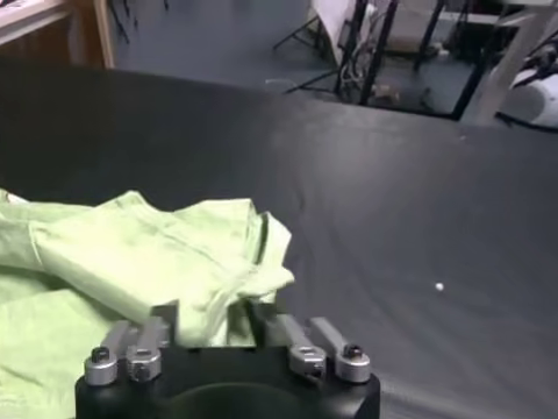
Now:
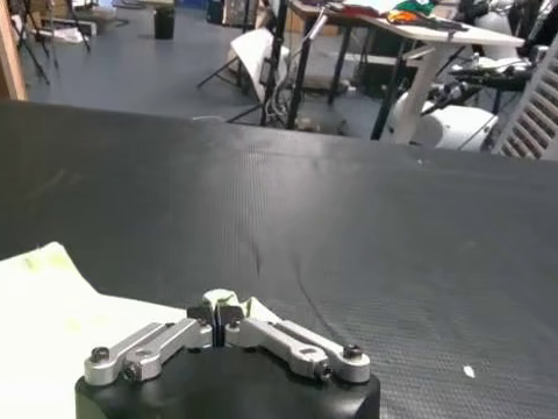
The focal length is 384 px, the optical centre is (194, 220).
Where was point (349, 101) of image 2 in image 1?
[437, 67]
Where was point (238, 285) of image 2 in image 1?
[288, 221]
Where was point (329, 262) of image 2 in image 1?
[360, 212]
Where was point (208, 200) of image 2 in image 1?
[272, 160]
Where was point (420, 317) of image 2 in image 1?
[421, 254]
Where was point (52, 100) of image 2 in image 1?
[134, 63]
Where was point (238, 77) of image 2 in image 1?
[317, 39]
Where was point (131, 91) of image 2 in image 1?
[206, 51]
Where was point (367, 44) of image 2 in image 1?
[469, 2]
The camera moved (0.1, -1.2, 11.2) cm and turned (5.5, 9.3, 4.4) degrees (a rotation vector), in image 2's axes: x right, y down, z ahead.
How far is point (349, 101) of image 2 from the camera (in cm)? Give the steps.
Same point in image 1: (437, 67)
Lens distortion: small
With the camera's turn undone = (437, 67) rotated by (-5.5, -9.3, -4.4) degrees = (342, 105)
Parallax in x = 342 − 349 = -7 px, too small to triangulate
Estimated depth ≈ 314.2 cm
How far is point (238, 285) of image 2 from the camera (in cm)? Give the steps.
Same point in image 1: (288, 221)
Lens distortion: small
With the camera's turn undone = (288, 221) rotated by (-5.5, -9.3, -4.4) degrees = (225, 253)
Parallax in y = 253 − 285 = -32 px
Pixels from centre = 253 − 220 = 33 px
Depth = (focal length × move down − pixels from centre × move ahead) ÷ parallax = (384 × (-1.2) − 33 × 11.2) ÷ (-32) = (-460.8 − 369.6) ÷ (-32) = -830.4 ÷ (-32) = 25.9 cm
